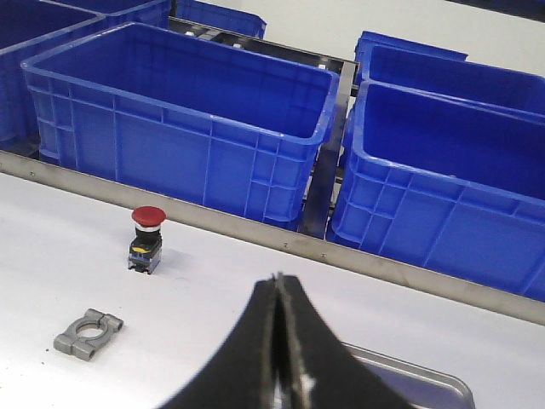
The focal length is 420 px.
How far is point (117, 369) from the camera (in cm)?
39.5
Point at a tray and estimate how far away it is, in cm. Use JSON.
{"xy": [417, 378], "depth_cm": 45.5}
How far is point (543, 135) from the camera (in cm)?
76.9
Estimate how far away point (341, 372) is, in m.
0.07
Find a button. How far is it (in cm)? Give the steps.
Location: (146, 239)
Opposite edges: (141, 272), (150, 206)
Span in pixels = √((150 − 141)² + (272 − 206)²) = 67 px
Actual span ≈ 8.3 cm
Distance = focal length × actual span ÷ span in pixels = 420 × 8.3 ÷ 67 = 52.0 cm
